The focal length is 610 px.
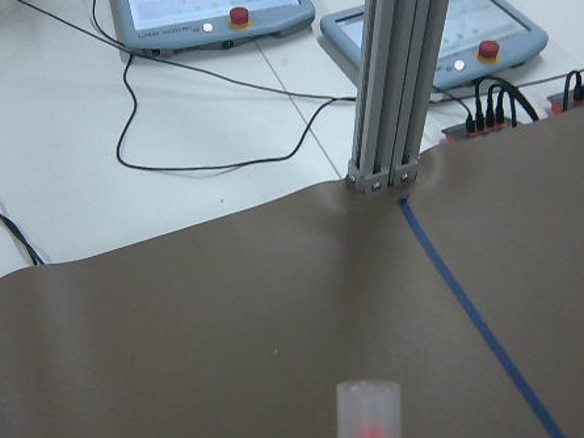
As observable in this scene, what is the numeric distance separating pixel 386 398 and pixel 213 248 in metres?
0.437

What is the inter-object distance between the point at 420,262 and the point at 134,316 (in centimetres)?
25.7

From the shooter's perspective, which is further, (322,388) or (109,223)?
(109,223)

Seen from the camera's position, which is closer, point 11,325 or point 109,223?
point 11,325

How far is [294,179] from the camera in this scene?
777 mm

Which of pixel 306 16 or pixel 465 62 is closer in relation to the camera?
pixel 465 62

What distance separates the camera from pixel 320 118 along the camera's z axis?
0.848 metres

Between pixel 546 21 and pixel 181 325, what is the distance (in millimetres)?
820

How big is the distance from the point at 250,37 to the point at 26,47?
34.2cm

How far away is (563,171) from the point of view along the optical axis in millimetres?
630

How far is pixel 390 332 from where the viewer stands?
0.511 m

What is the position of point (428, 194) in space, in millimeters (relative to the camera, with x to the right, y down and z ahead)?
(138, -25, 609)

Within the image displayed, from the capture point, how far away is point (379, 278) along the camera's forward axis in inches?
21.49

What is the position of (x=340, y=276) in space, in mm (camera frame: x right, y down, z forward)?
(44, 52, 548)

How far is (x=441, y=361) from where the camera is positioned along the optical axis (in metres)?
0.493

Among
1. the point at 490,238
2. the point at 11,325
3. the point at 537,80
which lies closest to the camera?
the point at 11,325

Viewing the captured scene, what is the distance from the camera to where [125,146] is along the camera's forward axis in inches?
32.23

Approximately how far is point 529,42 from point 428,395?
0.638 meters

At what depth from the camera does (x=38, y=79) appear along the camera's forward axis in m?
0.911

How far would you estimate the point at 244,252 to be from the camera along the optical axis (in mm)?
566

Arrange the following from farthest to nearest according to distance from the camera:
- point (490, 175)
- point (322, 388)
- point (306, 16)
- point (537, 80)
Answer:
point (306, 16)
point (537, 80)
point (490, 175)
point (322, 388)

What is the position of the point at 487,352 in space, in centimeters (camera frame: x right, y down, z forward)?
(16.2, 11.1, 49.7)

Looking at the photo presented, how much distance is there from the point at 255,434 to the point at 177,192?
0.381m
